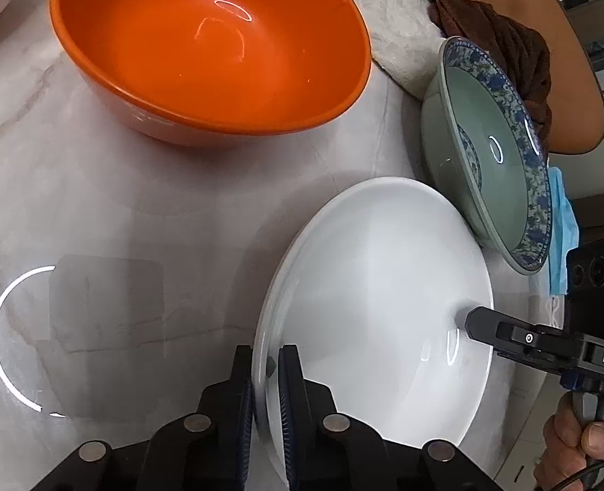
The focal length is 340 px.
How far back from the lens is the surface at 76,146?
I'd say 100 millimeters.

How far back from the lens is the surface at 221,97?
I'd say 128 millimeters.

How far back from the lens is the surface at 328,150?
I'd say 160 millimeters.

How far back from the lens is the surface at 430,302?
I'd say 170 millimeters.

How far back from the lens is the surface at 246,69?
I'd say 135 millimeters.

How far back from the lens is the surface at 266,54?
I'd say 140 millimeters.

